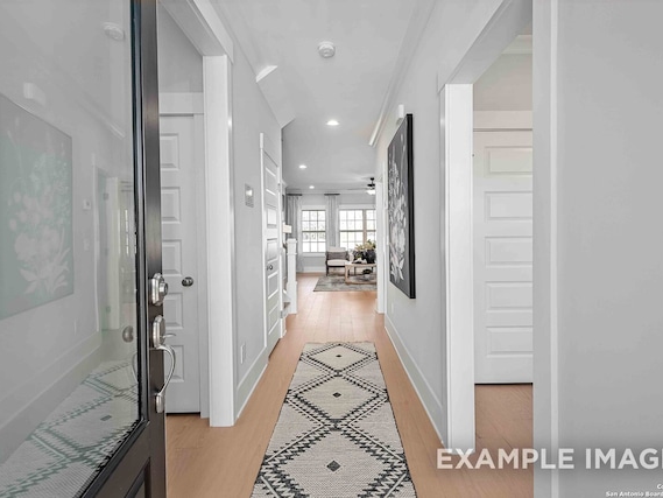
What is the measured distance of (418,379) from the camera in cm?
274

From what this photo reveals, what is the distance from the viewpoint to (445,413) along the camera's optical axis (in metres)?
2.05

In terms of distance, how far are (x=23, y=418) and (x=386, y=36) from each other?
2805 millimetres

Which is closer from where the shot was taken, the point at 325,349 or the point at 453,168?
the point at 453,168

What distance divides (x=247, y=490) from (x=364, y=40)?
277 cm

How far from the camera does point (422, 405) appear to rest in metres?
2.59

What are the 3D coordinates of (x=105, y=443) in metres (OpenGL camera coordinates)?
(-0.49, -0.43, -0.86)

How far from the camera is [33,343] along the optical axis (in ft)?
2.26

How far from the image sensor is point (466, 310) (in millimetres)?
2003

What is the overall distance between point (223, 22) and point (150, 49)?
1.50m

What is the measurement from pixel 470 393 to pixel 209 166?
1910 millimetres

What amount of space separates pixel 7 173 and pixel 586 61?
1198 millimetres

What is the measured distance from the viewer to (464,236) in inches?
78.4

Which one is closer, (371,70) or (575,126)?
(575,126)

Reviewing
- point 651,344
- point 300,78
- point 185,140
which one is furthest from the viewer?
point 300,78

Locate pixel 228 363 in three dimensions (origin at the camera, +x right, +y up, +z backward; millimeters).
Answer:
(-611, -680, -2349)

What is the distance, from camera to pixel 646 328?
774 millimetres

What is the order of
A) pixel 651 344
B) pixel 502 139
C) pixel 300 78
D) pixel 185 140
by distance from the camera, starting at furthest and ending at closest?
1. pixel 300 78
2. pixel 502 139
3. pixel 185 140
4. pixel 651 344

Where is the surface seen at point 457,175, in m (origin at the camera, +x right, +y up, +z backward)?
(0.63, 0.37, -1.97)

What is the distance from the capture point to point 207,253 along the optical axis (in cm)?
235

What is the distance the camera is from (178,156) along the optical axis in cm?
244

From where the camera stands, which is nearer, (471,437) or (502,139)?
(471,437)

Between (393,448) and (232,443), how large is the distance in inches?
34.3
